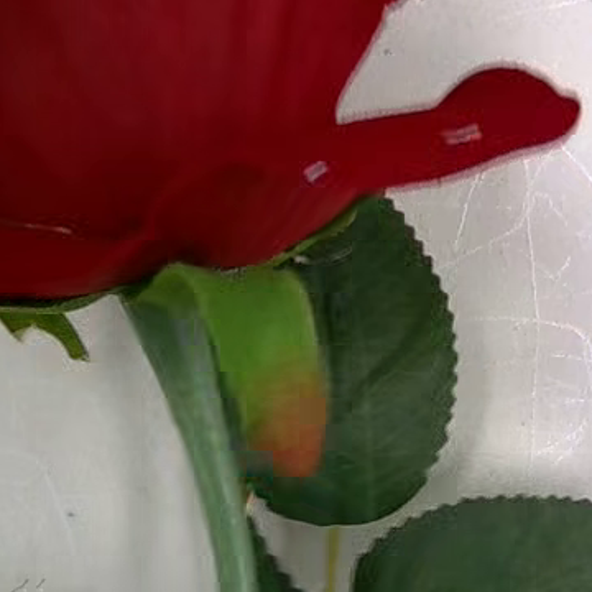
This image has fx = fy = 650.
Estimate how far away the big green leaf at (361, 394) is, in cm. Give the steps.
True size: about 5.8 cm
Edges: (329, 525), (404, 220)
Size in pixels = sqrt((404 - 329)^2 + (525 - 220)^2) = 314 px
Depth = focal length * true size / size in pixels = 650 * 5.8 / 314 = 12.0 cm
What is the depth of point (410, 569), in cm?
11.8
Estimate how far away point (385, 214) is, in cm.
11.5
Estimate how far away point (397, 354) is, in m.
0.115
